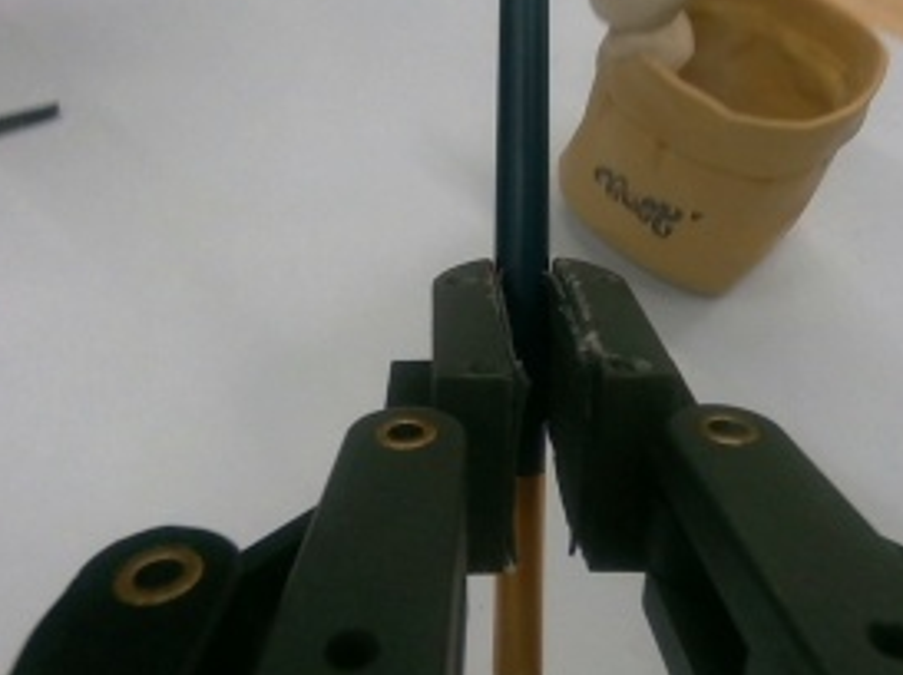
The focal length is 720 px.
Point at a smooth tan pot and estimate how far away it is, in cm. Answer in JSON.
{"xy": [702, 143], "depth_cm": 19.6}
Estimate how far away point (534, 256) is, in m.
0.096
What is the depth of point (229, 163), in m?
0.284
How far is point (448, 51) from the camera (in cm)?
32.1
